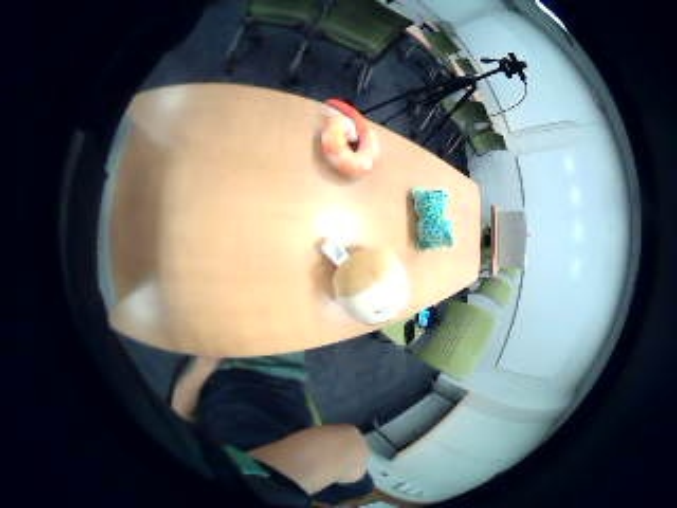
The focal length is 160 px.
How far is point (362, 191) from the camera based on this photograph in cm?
29.5

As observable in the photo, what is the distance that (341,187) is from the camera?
271mm

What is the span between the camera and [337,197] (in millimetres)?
269

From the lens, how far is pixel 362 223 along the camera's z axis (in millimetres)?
297
